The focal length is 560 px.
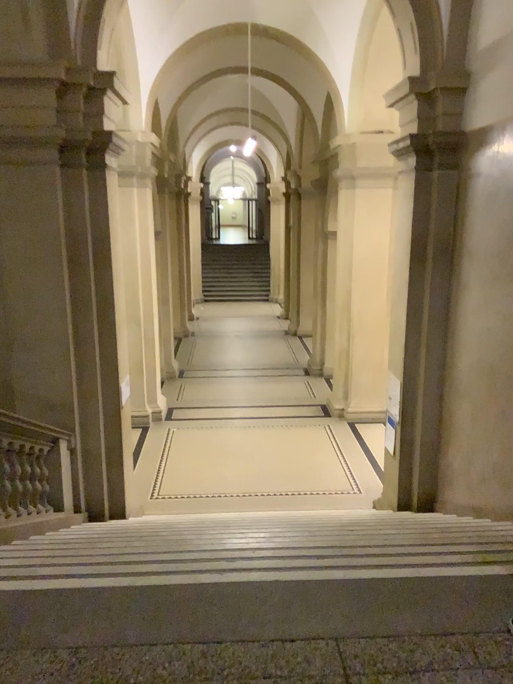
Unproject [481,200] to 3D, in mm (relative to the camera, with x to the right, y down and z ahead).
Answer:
(1866, -1110, 4672)

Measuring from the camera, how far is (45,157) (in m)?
4.84

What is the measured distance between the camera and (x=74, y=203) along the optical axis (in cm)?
497

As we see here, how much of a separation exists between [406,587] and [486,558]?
55 centimetres

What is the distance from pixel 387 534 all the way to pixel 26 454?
269 centimetres

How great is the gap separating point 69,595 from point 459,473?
384 centimetres

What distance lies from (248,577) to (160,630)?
383 millimetres

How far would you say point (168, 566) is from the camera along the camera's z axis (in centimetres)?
210

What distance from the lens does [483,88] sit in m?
4.53

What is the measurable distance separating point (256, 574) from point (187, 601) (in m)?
0.28

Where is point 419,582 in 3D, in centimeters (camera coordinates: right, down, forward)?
(58, 88, 200)

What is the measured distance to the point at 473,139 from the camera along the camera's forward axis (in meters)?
4.75

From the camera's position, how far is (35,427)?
4.22 meters

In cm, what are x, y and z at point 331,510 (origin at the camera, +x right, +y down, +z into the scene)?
(67, 156, 500)

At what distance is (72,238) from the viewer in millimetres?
4969

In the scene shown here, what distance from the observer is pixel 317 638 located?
1.75m

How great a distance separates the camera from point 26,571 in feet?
6.85
